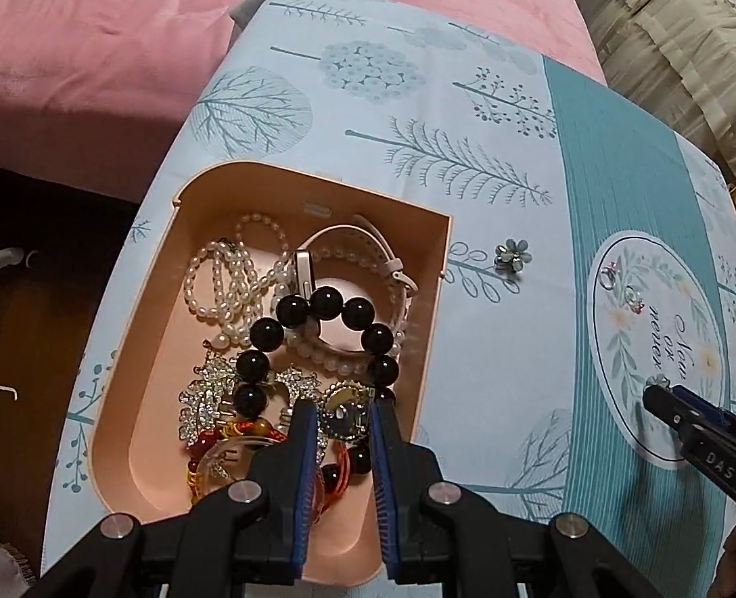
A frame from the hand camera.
Measured from the camera, the pink bed at <136, 6> is 48 centimeters away.
The nearer to the camera, of the peach jewelry box at <312, 195> and the spot at pixel <570, 394>, is the peach jewelry box at <312, 195>.
In camera coordinates, the spot at pixel <450, 553> has a depth of 7 centimeters.
From the lens, the spot at pixel <130, 547> is about 6 centimeters away.
From the viewpoint of this photo, the spot at pixel <517, 398> is 23 centimeters away.
The distance of the spot at pixel <517, 398> from the pink bed at <136, 6> is about 75 centimeters.
From the camera's viewpoint, the closer of the spot at pixel <572, 395> and the spot at pixel <443, 1> is the spot at pixel <572, 395>.
